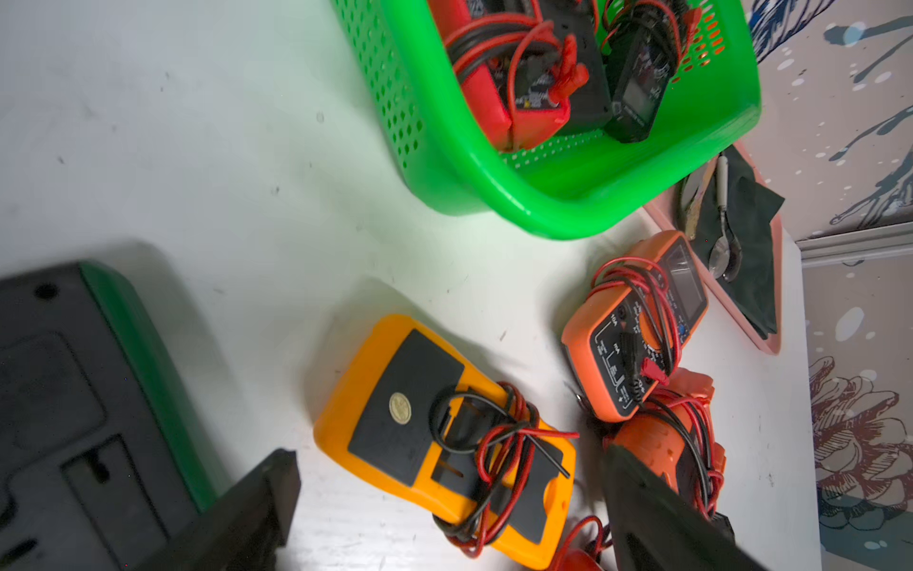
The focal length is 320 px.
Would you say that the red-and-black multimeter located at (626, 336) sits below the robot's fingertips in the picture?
no
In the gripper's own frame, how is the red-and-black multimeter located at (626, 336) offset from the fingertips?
right: 12.3 cm, down: 4.7 cm, forward: 12.1 cm
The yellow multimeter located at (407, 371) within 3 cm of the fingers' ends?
no
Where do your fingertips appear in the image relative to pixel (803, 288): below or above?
below
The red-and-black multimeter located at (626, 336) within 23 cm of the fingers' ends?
yes
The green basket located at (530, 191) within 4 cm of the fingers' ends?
no
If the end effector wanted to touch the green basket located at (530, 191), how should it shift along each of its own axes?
right: 2.9 cm, up: 6.2 cm, forward: 5.4 cm
